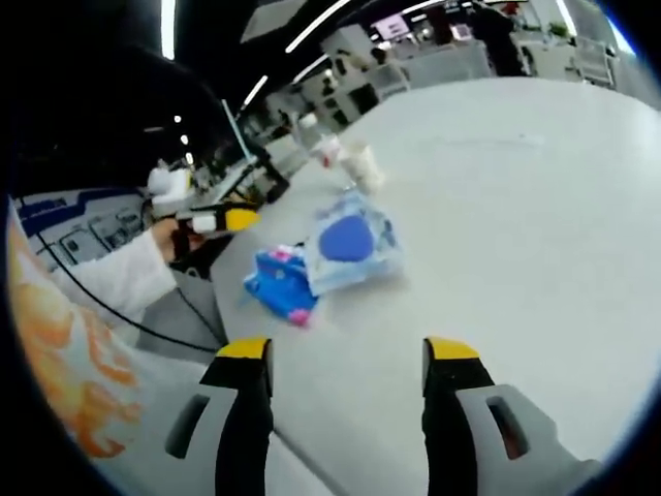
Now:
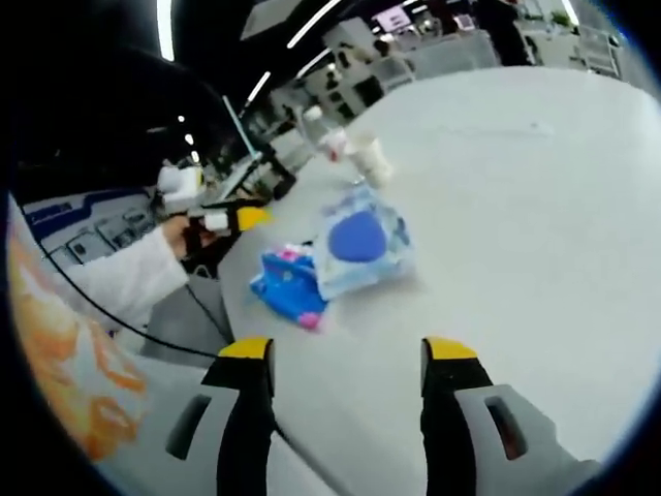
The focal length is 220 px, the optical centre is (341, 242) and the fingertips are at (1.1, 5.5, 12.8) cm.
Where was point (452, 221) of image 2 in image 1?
[438, 225]
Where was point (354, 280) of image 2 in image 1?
[343, 278]
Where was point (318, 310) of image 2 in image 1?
[308, 306]
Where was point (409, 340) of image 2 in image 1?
[397, 338]
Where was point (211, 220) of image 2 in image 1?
[199, 222]
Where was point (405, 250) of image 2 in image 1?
[391, 250]
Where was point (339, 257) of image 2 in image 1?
[329, 257]
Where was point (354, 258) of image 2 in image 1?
[344, 258]
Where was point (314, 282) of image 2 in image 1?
[305, 281]
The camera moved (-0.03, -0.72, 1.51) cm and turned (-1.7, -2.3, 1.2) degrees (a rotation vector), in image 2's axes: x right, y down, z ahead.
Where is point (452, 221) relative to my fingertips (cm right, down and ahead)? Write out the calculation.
Match in image 1: (438, 225)
Lens distortion: small
With the camera's turn undone = (438, 225) rotated by (1.7, 2.3, -1.2) degrees = (449, 216)
Parallax in y = 216 - 221 = -5 px, too small to triangulate
Depth by eye: about 24.2 cm
Right of the camera: about 13.5 cm
Down from the camera: about -2.5 cm
From the fingertips = (right, down, depth) - fingertips = (13.5, -2.5, 24.2) - (1.1, 5.5, 12.8) = (12.4, -8.0, 11.4) cm
Between the fingers? no
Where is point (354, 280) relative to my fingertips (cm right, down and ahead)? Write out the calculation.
Match in image 1: (343, 278)
Lens distortion: small
With the camera's turn undone = (343, 278) rotated by (1.7, 2.3, -1.2) degrees = (352, 271)
Parallax in y = 271 - 280 = -9 px, too small to triangulate
Depth by eye: about 22.9 cm
Right of the camera = (x - centre x) * depth / focal length = (354 - 341) * 22.9 / 220 = 1.4 cm
Down from the camera = (y - centre y) * depth / focal length = (280 - 242) * 22.9 / 220 = 4.0 cm
From the fingertips = (right, down, depth) - fingertips = (1.4, 4.0, 22.9) - (1.1, 5.5, 12.8) = (0.3, -1.5, 10.1) cm
Between the fingers? no
